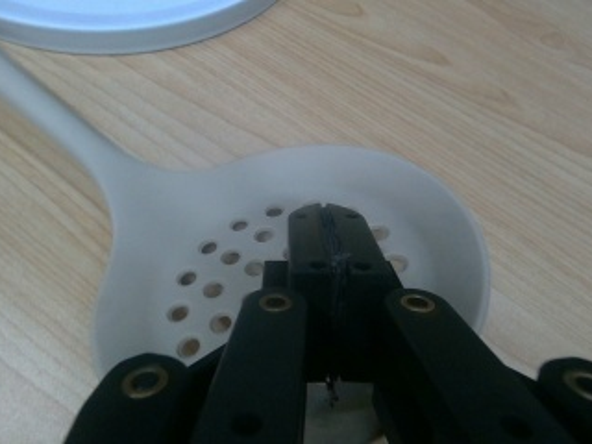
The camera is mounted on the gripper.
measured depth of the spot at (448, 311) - 7.1 centimeters
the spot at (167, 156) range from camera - 15.5 centimeters
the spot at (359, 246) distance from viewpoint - 8.9 centimeters
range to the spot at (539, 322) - 14.9 centimeters
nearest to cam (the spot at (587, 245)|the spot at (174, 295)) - The spot at (174, 295)
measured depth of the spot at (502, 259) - 15.8 centimeters
